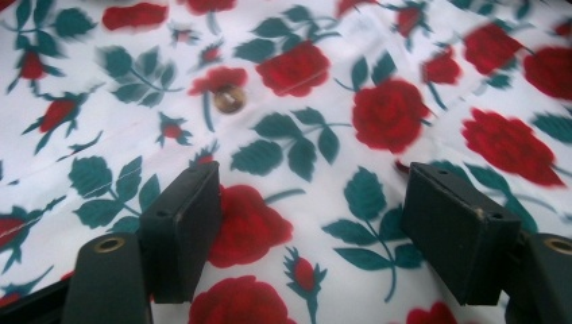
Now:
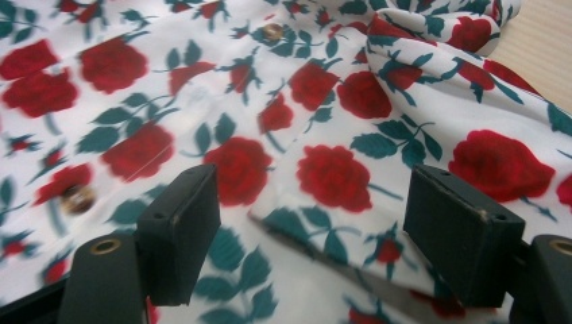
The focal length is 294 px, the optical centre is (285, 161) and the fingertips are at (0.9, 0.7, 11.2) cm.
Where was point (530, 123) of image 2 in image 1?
out of view
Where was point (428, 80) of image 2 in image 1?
out of view
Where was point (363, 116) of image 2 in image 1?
[549, 94]
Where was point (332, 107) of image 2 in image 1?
[513, 76]
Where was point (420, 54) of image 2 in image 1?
out of view
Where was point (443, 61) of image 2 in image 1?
out of view
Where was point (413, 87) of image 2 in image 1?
out of view
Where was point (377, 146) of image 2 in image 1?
[563, 129]
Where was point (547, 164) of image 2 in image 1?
out of view
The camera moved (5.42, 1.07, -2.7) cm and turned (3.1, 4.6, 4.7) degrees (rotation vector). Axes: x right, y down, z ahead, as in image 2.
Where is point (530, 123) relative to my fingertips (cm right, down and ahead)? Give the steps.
Same point in image 1: out of view, so can't triangulate
Depth by eye ≈ 13.5 cm
Right of the camera ≈ 11.4 cm
Down from the camera ≈ -1.8 cm
From the fingertips = (right, down, depth) - fingertips = (11.4, -1.8, 13.5) - (0.9, 0.7, 11.2) = (10.5, -2.5, 2.3) cm
Between the fingers? no
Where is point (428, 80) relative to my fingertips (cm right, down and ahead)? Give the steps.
Same point in image 1: out of view, so can't triangulate
Depth by eye ≈ 15.3 cm
Right of the camera = (x - centre x) · depth / focal length = (428 - 285) · 15.3 / 294 = 7.4 cm
Down from the camera = (y - centre y) · depth / focal length = (80 - 161) · 15.3 / 294 = -4.2 cm
From the fingertips = (right, down, depth) - fingertips = (7.4, -4.2, 15.3) - (0.9, 0.7, 11.2) = (6.5, -4.9, 4.1) cm
Between the fingers? no
